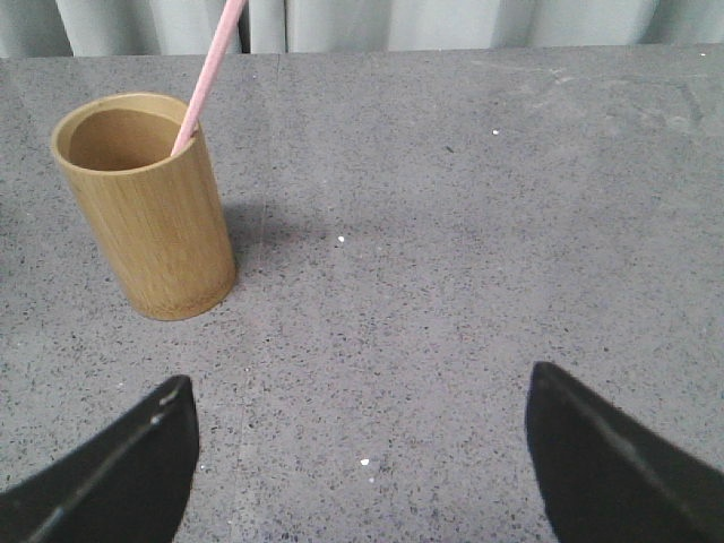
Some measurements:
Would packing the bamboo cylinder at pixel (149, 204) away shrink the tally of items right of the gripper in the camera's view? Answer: no
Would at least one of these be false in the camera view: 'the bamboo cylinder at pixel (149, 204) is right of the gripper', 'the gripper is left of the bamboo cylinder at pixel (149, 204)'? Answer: yes
